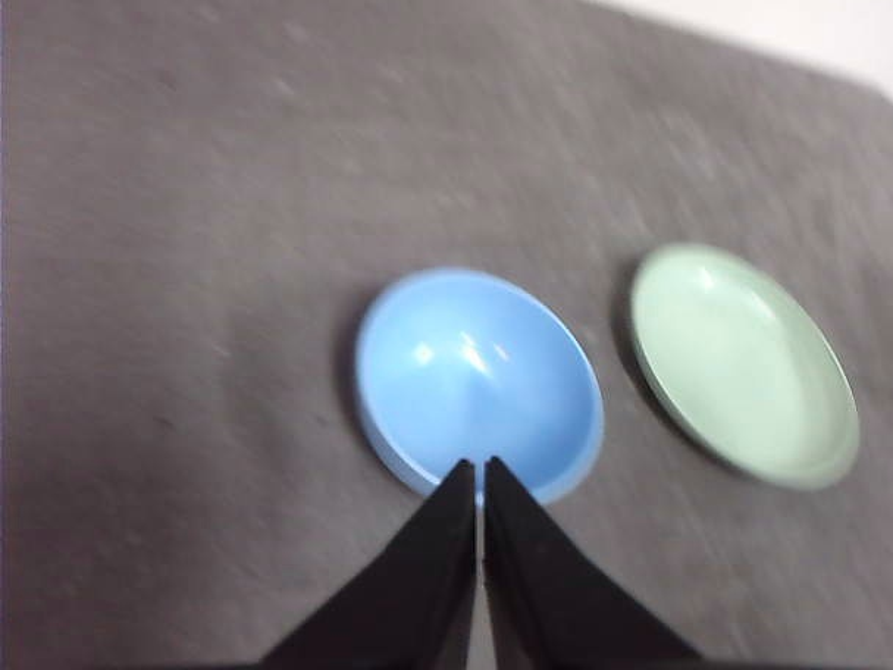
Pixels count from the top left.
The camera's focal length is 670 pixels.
Q: In comparison with the bowl at (479,381), is the plate at (740,360) positioned left or right in the photo?
A: right
Q: Does a 100 millimeters forward stroke of the gripper carry the fingertips past the bowl at (479,381)?
A: no
